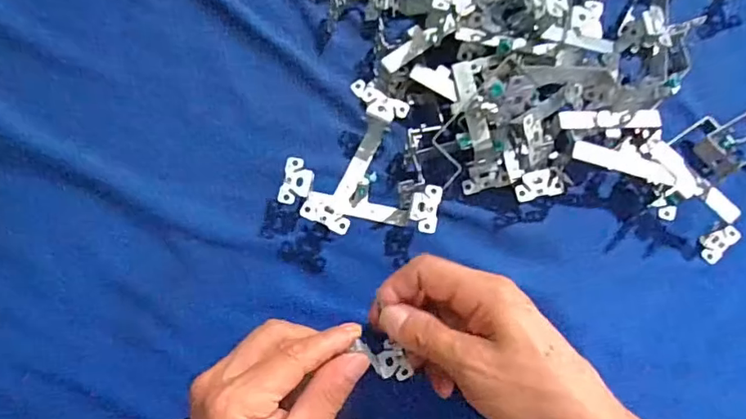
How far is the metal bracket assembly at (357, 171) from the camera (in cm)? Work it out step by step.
Edges: (277, 192), (443, 192)
Physical size ≈ 11.6 cm
Size in the image = 443 - 277 = 166 px
Focal length ≈ 530 px
Depth = focal length × physical size / size in the image = 530 × 11.6 / 166 = 37.0 cm
